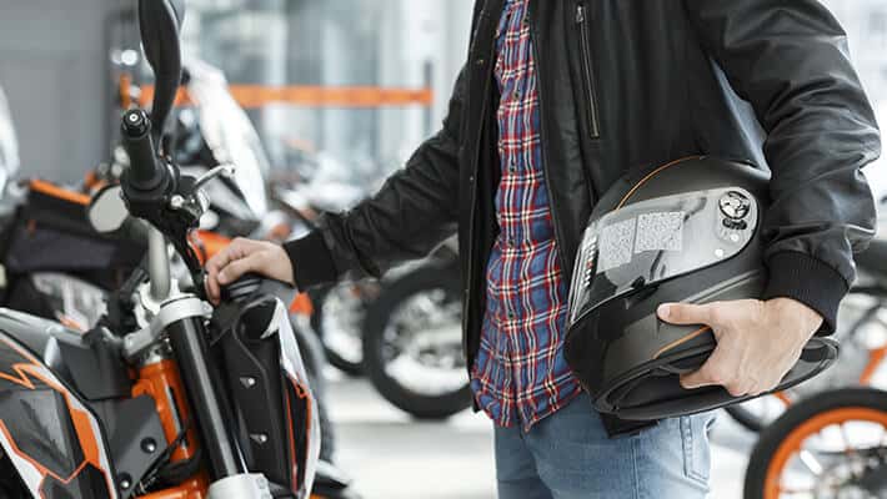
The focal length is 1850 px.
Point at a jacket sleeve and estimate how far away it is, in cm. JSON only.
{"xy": [389, 213], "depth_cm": 248.9}
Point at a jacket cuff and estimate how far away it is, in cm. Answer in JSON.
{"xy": [807, 285], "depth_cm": 190.0}
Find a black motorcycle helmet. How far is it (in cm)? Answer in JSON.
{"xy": [660, 267], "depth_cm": 201.2}
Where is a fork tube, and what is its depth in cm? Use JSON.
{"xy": [206, 398], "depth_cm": 219.4}
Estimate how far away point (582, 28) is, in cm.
215.3
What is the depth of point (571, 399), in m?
2.185
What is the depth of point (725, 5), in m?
2.040
